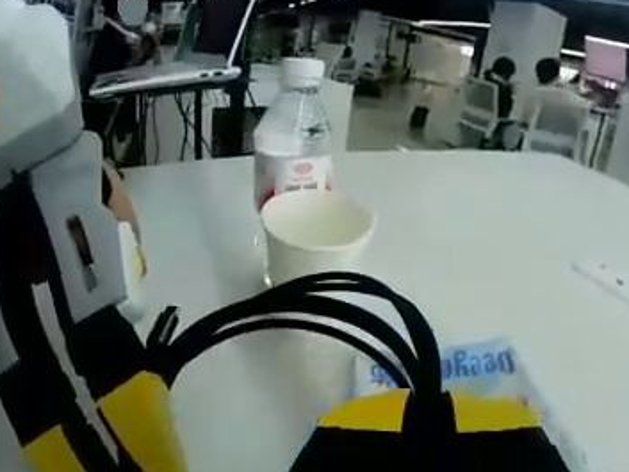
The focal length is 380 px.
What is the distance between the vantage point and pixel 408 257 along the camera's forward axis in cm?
37.4

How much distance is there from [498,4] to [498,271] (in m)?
5.435

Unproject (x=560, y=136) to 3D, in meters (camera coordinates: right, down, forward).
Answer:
(1.785, -0.757, 2.294)

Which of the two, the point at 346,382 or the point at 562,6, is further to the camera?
the point at 562,6

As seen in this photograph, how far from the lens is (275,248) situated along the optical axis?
0.233 metres

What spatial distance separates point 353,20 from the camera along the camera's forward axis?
4.971 m

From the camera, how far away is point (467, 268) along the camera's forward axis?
0.357 meters

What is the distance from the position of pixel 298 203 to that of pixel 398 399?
18.7cm

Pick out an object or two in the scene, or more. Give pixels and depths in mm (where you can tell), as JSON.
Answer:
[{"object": "packet", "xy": [487, 362], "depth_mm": 215}, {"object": "paper cup", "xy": [318, 237]}, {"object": "capped water bottle", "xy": [293, 146]}, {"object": "open laptop", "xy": [164, 72]}, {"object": "cable", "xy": [300, 312]}]

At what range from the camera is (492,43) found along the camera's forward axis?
4368 mm

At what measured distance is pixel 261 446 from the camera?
0.613 feet

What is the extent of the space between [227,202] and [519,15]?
17.443 feet

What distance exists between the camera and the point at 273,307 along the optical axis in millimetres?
177

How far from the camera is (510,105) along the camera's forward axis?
9.969 ft

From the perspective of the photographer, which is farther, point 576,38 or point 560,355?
point 576,38

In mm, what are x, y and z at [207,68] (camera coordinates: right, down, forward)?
(-200, -279, 592)

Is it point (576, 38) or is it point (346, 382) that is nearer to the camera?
point (346, 382)

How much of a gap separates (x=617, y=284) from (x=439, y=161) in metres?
0.457
